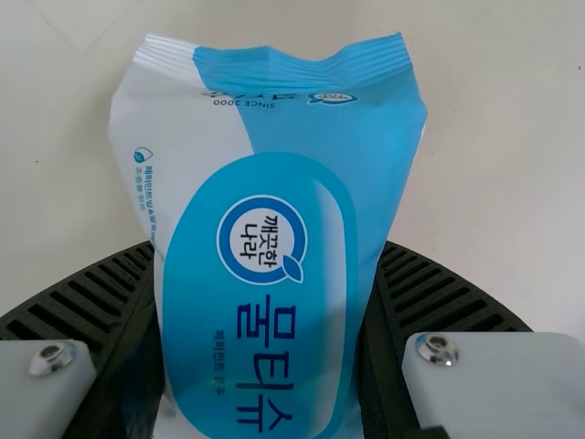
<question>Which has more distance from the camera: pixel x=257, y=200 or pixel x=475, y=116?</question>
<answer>pixel x=475, y=116</answer>
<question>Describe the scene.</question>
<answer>A blue and white soft pack with Korean text sits between the black ribbed fingers of a gripper, which has light grey parts with silver screws. Behind it is a plain, pale surface with a few small dark specks.</answer>
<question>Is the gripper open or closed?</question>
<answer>The gripper is partly open, with its fingers on either side of a blue and white pack.</answer>
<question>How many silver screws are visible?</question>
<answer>Two silver screws.</answer>
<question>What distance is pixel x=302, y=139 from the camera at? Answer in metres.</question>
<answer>0.082</answer>
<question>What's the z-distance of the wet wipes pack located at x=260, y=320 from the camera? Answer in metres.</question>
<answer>0.084</answer>
